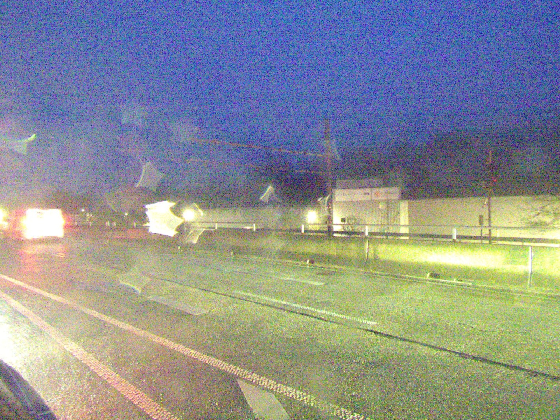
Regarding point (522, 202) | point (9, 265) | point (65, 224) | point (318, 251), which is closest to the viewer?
point (318, 251)

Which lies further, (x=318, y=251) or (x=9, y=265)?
(x=9, y=265)

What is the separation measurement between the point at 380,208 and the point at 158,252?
43.5m

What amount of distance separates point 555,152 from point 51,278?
1119 inches

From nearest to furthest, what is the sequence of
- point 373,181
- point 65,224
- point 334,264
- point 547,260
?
point 547,260 → point 334,264 → point 65,224 → point 373,181

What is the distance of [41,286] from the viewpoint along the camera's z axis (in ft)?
25.1

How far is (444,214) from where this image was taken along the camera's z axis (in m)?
41.7

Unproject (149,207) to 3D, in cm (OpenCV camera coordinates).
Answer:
(-2638, -55, 7180)

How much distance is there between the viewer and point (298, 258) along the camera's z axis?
10338 millimetres

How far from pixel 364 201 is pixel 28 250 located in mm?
41104

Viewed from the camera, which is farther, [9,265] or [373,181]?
[373,181]

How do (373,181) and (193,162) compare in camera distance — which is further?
(373,181)

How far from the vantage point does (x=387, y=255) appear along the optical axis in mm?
8456

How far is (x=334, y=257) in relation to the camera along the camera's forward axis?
9511mm

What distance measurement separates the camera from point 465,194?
135 feet

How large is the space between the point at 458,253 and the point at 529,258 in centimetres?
127

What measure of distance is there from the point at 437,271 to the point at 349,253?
2.35 metres

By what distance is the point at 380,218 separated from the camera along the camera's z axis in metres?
49.7

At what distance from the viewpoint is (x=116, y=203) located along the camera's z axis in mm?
74514

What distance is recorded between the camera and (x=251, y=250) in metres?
11.9

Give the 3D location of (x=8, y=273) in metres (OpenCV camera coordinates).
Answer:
(-7.20, 1.63, 9.58)

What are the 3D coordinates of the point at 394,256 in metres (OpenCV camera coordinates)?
(2.77, 1.08, 8.37)

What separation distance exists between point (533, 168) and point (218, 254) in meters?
24.0
